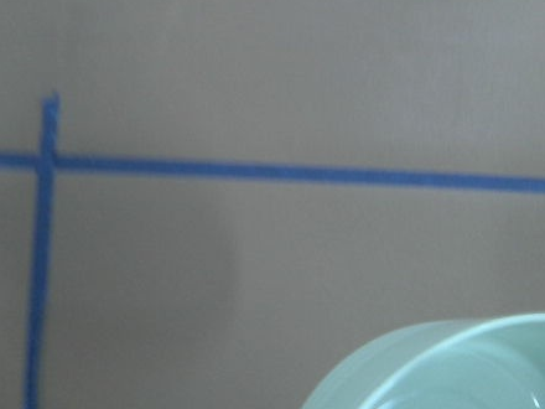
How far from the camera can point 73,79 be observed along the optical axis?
1.074ft

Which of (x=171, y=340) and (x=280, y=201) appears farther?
(x=280, y=201)

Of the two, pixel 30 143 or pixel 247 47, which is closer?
pixel 30 143

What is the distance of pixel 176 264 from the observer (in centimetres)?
32.1

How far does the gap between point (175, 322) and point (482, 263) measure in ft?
0.611

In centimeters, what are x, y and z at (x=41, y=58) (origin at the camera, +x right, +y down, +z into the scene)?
(-13.3, -8.4, 32.6)

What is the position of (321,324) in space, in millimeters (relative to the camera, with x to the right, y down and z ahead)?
(28, 68, 331)

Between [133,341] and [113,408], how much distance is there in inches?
1.44

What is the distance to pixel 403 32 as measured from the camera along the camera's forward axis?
36.7 cm

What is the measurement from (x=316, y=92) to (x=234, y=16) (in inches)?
2.65

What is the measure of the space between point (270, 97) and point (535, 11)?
7.31 inches

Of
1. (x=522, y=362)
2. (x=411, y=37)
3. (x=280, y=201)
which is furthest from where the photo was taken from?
(x=411, y=37)

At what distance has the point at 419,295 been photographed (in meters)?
0.344

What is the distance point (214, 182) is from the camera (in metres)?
0.332

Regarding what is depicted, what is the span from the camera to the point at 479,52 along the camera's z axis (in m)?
0.374

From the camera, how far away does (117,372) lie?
307 mm

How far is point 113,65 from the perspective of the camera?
1.091 feet

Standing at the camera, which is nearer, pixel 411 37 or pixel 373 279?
pixel 373 279

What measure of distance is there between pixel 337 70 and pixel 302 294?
0.451ft

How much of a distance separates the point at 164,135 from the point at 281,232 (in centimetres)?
8.8

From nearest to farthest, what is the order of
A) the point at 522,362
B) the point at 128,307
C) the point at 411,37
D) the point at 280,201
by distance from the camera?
the point at 522,362 < the point at 128,307 < the point at 280,201 < the point at 411,37

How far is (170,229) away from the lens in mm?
324

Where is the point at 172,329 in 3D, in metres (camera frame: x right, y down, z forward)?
(-0.055, 0.069, 0.316)
